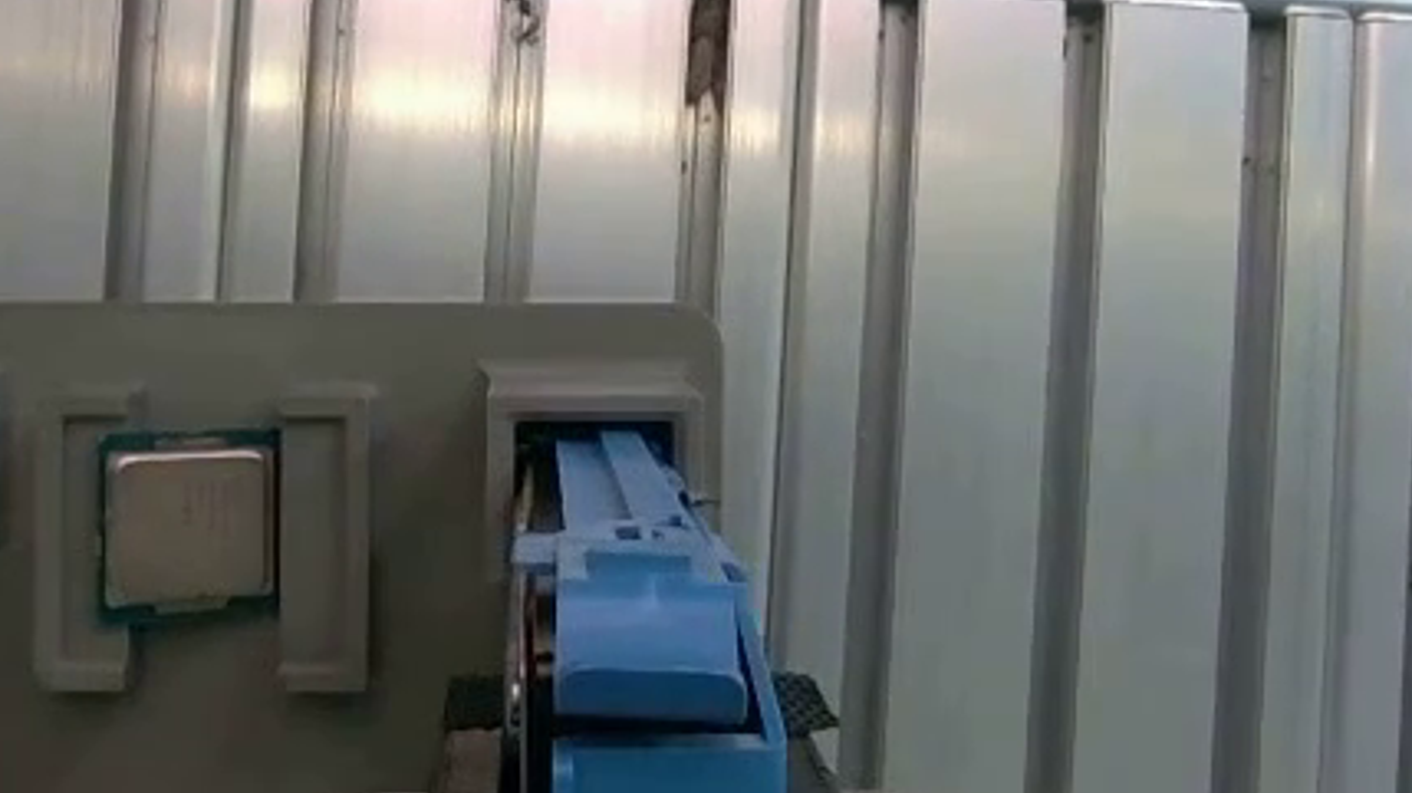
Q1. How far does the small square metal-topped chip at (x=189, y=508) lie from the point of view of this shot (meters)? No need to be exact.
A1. About 0.25 meters

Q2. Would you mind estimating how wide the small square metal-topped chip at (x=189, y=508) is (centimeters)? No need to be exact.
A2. About 3 centimeters

